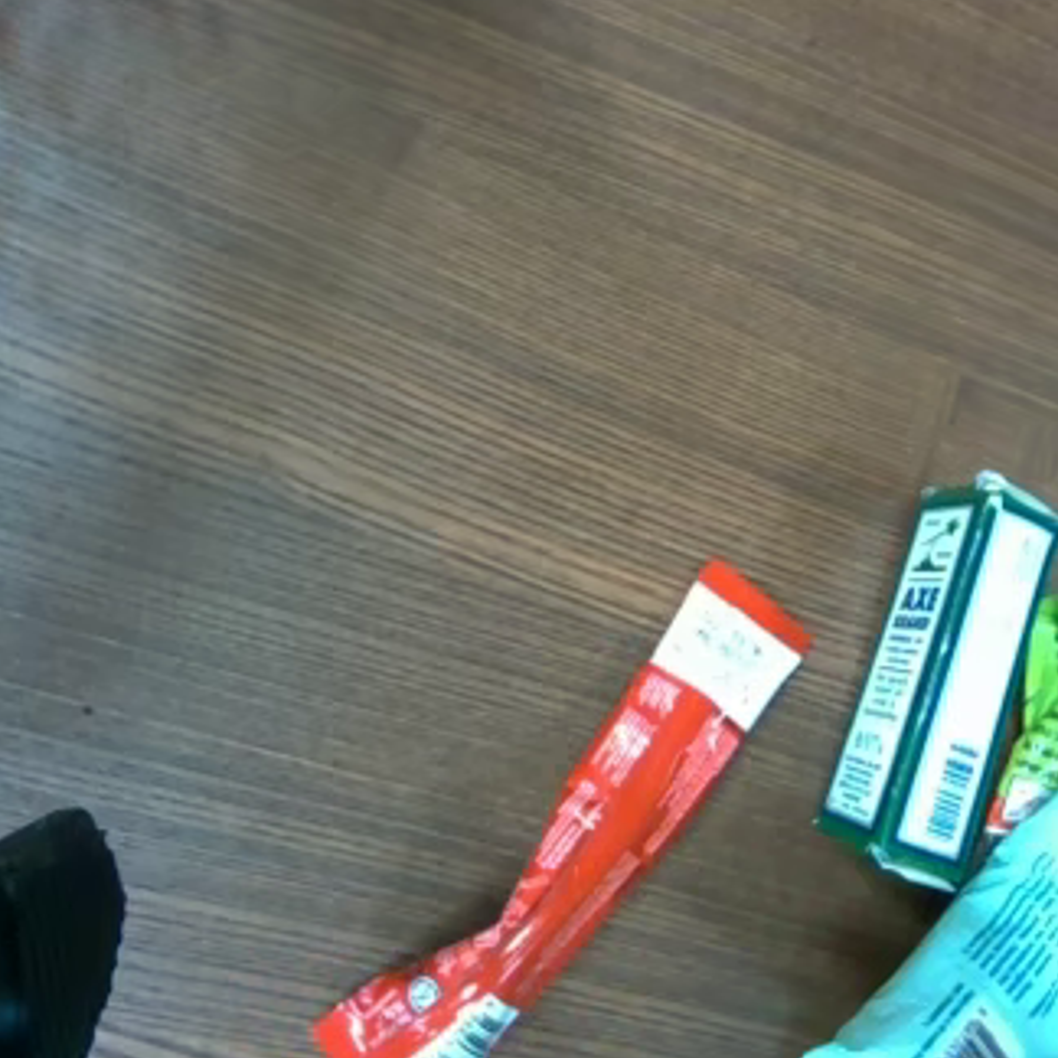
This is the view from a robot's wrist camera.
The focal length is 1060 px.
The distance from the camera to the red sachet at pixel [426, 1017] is 23.6 centimeters.
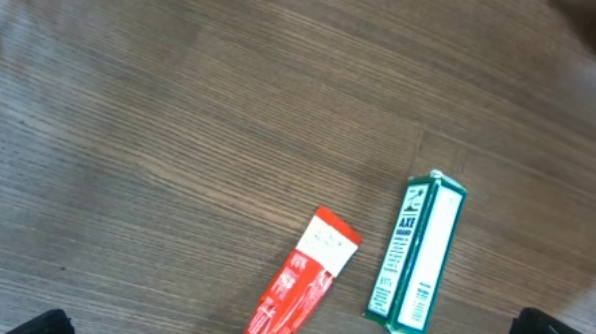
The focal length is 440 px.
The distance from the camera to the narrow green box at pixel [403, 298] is 25.3 centimeters.
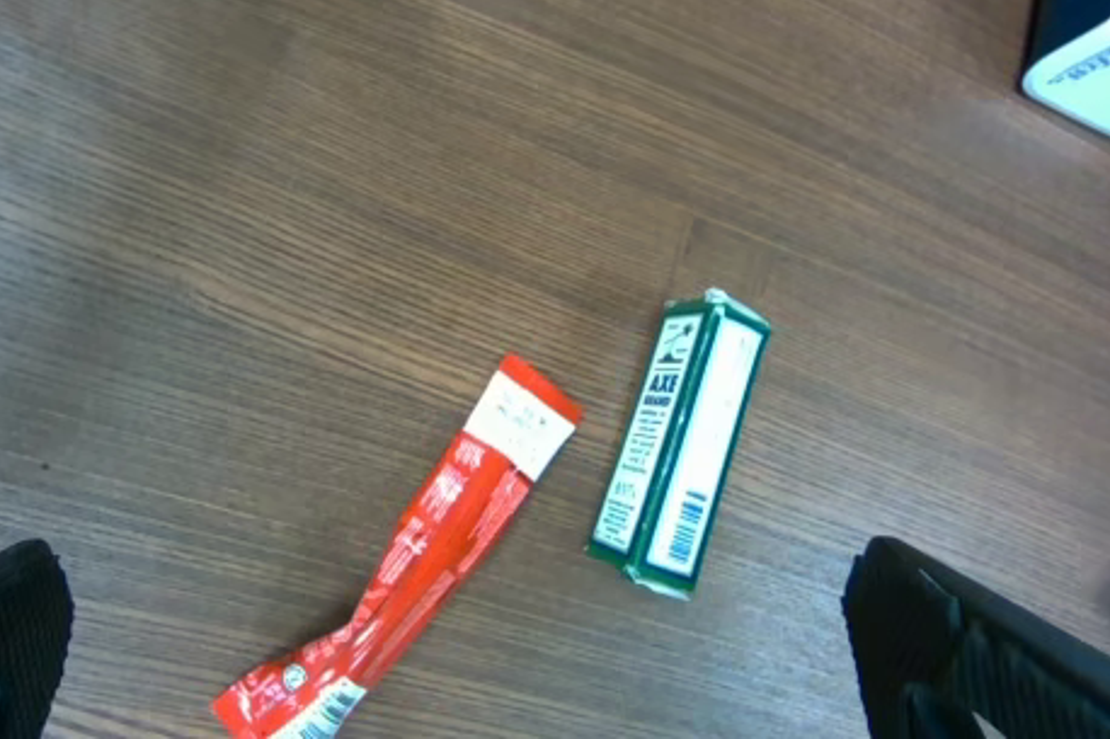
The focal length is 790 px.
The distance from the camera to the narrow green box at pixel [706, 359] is 26.3 centimeters.
